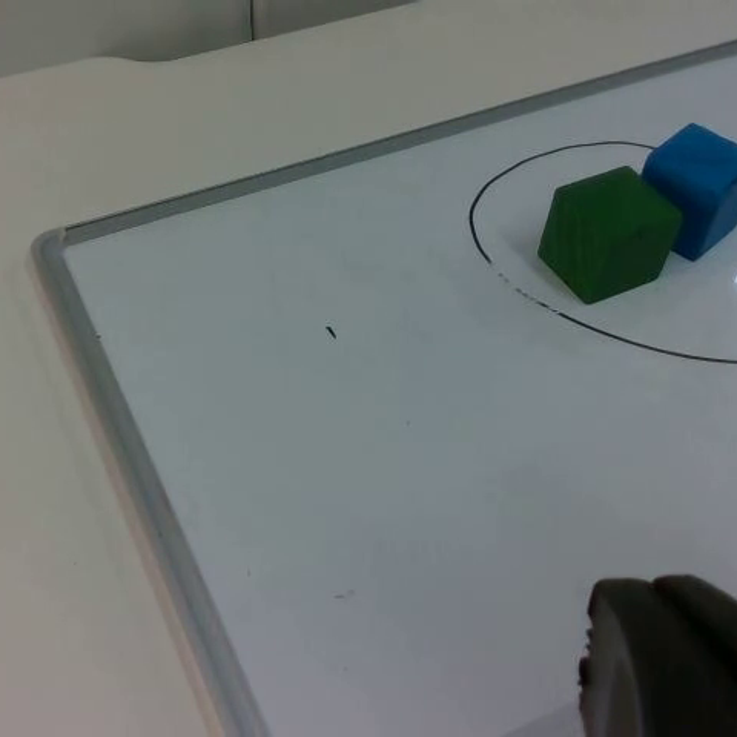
Question: Measure the straight-line distance from the blue cube @ x=700, y=169 to the green cube @ x=611, y=229. Use meters. Use a full sentence.
Answer: Between the blue cube @ x=700, y=169 and the green cube @ x=611, y=229, the distance is 0.076 meters.

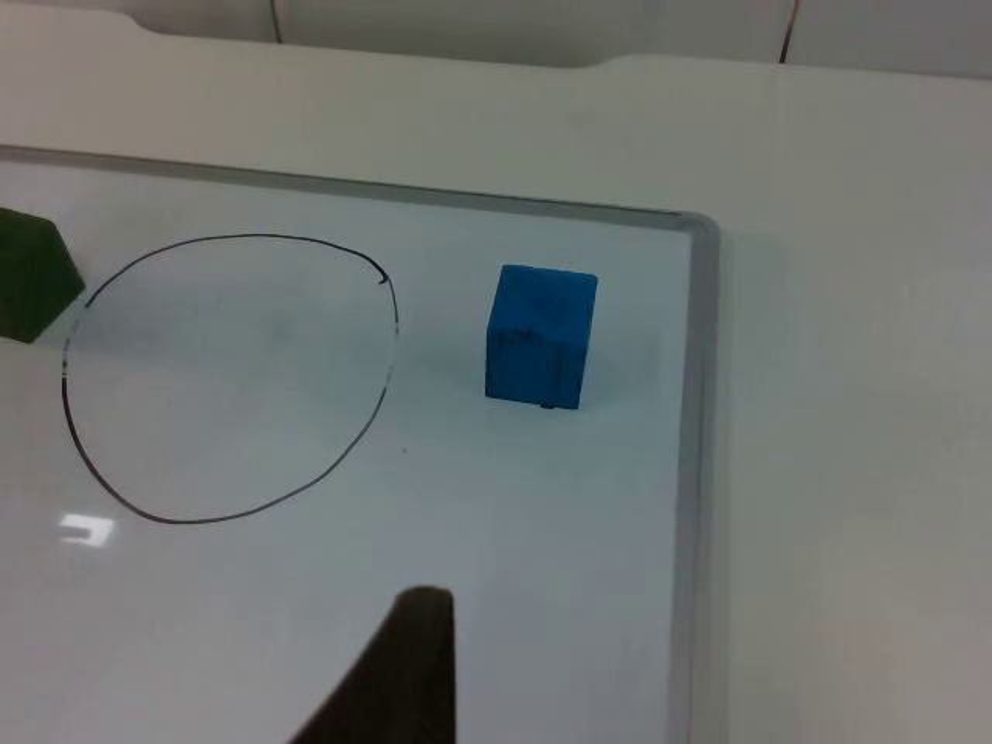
Question: Measure the straight-line distance from the board @ x=233, y=365 to the blue cube @ x=543, y=306. Use meters. Use a full sentence.
Answer: Between the board @ x=233, y=365 and the blue cube @ x=543, y=306, the distance is 0.174 meters.

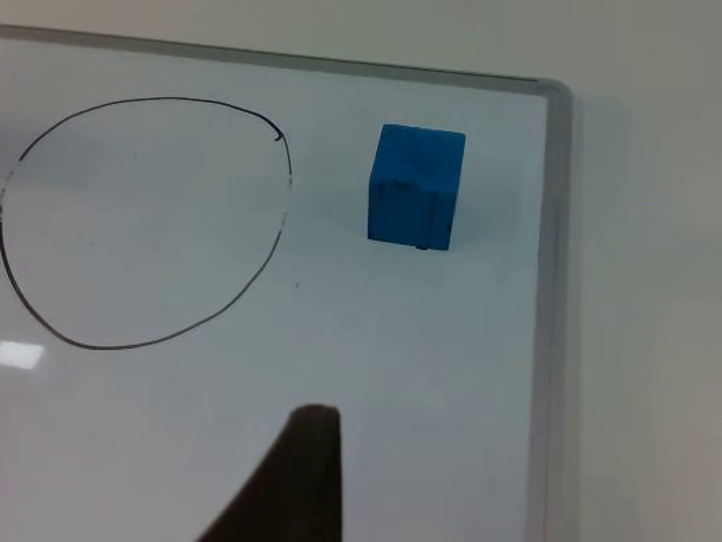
Question: Measure the straight-line distance from the board @ x=204, y=279 to the blue cube @ x=418, y=160. Use meters. Use a full sentence.
Answer: Between the board @ x=204, y=279 and the blue cube @ x=418, y=160, the distance is 0.141 meters.

